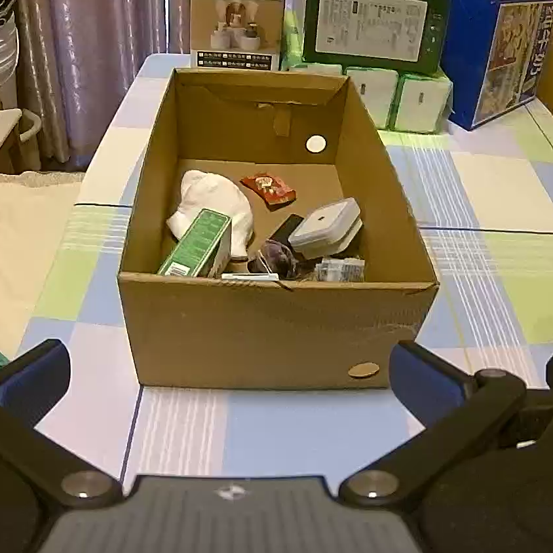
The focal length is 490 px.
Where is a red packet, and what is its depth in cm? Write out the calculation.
Location: (268, 188)
Edge pixels: (254, 174), (287, 205)
Size in the image = √((287 − 254)² + (205 − 174)²) = 45 px
Actual size ≈ 5.5 cm
Distance = focal length × actual size / size in the image = 490 × 5.5 / 45 = 59.9 cm
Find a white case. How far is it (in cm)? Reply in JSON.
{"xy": [325, 227], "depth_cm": 46.7}
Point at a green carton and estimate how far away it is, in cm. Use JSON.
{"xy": [197, 244], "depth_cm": 42.3}
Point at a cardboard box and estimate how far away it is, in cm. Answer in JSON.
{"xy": [277, 333], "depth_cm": 33.1}
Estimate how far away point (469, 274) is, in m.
0.491
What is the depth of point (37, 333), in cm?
42.1
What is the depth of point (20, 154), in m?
1.526
